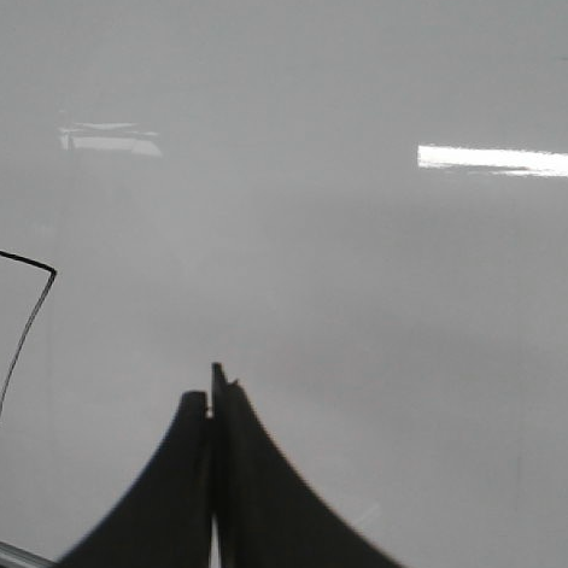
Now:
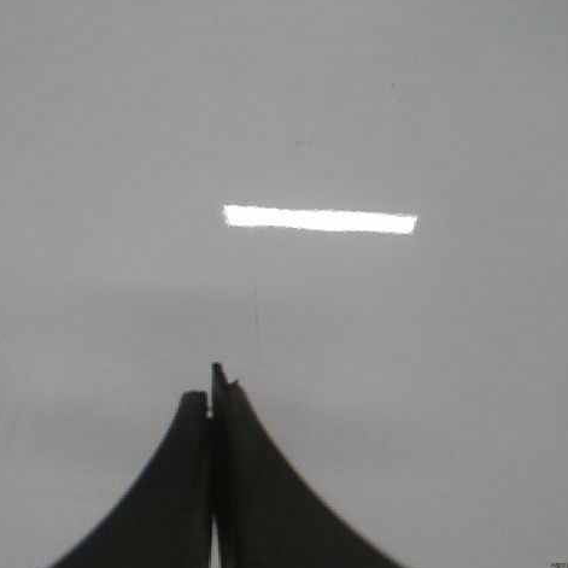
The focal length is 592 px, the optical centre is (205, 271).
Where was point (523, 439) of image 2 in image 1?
out of view
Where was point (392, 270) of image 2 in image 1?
out of view
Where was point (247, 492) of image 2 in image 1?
on the gripper
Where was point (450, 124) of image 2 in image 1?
out of view
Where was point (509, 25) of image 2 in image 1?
out of view
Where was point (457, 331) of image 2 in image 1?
out of view
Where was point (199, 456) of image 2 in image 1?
on the gripper
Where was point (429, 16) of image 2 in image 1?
out of view
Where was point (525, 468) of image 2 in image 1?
out of view
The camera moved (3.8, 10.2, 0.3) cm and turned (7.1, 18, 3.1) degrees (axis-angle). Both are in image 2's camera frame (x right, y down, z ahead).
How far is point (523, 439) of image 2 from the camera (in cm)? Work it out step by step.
In image 1: out of view, so can't triangulate
Depth by eye ≈ 31.2 cm
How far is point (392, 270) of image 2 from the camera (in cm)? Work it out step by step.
In image 1: out of view, so can't triangulate
Depth by eye ≈ 31.0 cm
